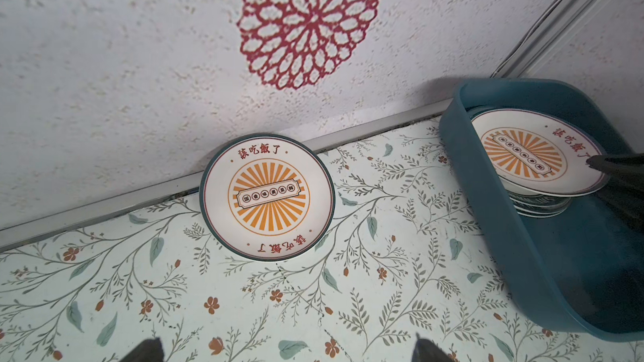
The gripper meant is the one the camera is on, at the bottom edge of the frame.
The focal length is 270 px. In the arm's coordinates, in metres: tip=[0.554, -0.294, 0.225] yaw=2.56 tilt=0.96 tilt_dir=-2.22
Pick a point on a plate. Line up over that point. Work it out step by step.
Plate: at (267, 194)
Going straight down, the gripper lands at: (264, 355)
Offset right in the picture ≈ -0.002 m
Offset up in the picture ≈ 0.184 m
Picture right, in the arm's axes = (cos(yaw), sin(yaw)) = (cos(2.56), sin(2.56)) = (-0.836, 0.549)
Picture up, in the arm's axes = (-sin(yaw), cos(yaw)) = (-0.549, -0.836)
Move = offset right · picture right + offset up · picture up = -0.002 · (-0.836, 0.549) + 0.184 · (-0.549, -0.836) = (-0.099, -0.155) m
New position = tip + move = (0.554, -0.294) + (-0.099, -0.155) = (0.455, -0.449) m
Distance to move = √((-0.099)² + (-0.155)²) = 0.184 m
Lined up before the move (within 0.02 m)? 0.184 ≥ 0.02, so no
